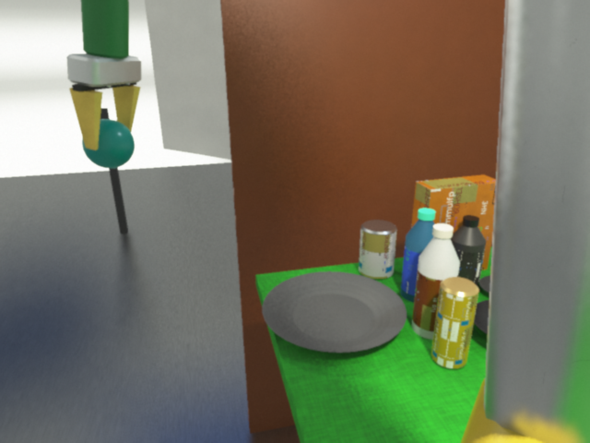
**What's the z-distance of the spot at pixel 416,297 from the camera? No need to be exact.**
Around 73 centimetres

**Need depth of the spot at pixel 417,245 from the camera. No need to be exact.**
Around 79 centimetres

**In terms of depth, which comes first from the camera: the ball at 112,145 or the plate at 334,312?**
The ball

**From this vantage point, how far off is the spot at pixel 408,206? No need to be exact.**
Around 136 centimetres

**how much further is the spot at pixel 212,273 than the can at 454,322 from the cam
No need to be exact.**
Around 203 centimetres

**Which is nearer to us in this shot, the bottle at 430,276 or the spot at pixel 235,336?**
The bottle at 430,276

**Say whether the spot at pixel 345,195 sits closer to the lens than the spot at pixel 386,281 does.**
No

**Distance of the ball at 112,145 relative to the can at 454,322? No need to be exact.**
Around 51 centimetres

